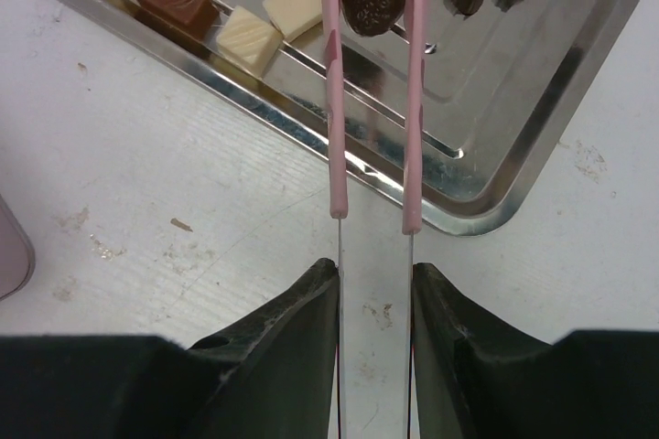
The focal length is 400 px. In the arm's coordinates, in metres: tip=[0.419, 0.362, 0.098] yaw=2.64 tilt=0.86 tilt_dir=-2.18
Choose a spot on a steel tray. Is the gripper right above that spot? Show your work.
Steel tray: at (510, 83)
Where the gripper would land: (358, 247)
Offset right in the image: about 0.092 m
Offset up in the image: about 0.099 m
Image right, in the arm's axes = (cos(yaw), sin(yaw)) = (cos(2.64), sin(2.64)) = (-0.877, 0.481)
Image up, in the arm's axes = (-sin(yaw), cos(yaw)) = (-0.481, -0.877)
Move = offset right * image right + offset up * image up = 0.092 * (-0.877, 0.481) + 0.099 * (-0.481, -0.877) = (-0.128, -0.043) m
Target = tip + move = (0.419, 0.362) + (-0.128, -0.043) = (0.291, 0.319) m
Length of the move = sqrt((-0.128)^2 + (-0.043)^2) = 0.135 m
Lined up (within 0.02 m)? 0.135 >= 0.02, so no
